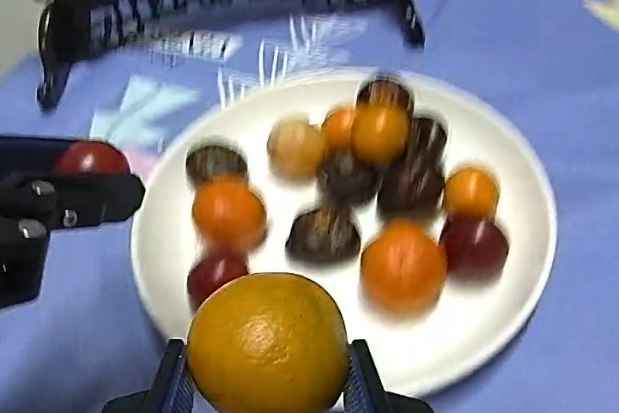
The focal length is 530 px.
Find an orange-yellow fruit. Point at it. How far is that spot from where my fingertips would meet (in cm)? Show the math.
Where the fingertips would meet: pixel (273, 367), depth ≈ 12.9 cm
Orange-yellow fruit: pixel (378, 127), depth ≈ 31.6 cm
Ahead = object depth - fingertip depth = 31.6 - 12.9 = 18.7 cm
Right of the fingertips ≈ 6.6 cm
Down from the fingertips ≈ -9.4 cm
Straight-line distance = √(ahead² + right² + down²) = √(18.7² + 6.6² + (-9.4)²) = 21.9 cm
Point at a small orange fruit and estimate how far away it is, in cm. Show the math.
Pixel: (230, 212)
Edges: (191, 214), (265, 214)
Size in the image = 265 - 191 = 74 px
Actual size ≈ 4.4 cm
Distance from the camera = focal length × actual size / size in the image = 530 × 4.4 / 74 = 31.5 cm
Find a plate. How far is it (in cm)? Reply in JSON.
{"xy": [430, 351], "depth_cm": 26.0}
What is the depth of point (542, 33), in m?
0.441
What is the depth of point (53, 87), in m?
0.506
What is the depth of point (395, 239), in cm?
26.6
